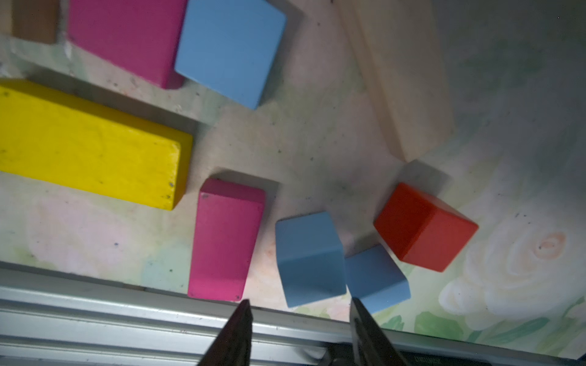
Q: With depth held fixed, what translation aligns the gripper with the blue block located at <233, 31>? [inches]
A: 0.8 inches left, then 4.0 inches up
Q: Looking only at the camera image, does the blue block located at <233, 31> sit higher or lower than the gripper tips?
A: higher
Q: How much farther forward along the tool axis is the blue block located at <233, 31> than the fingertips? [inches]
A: around 0.7 inches
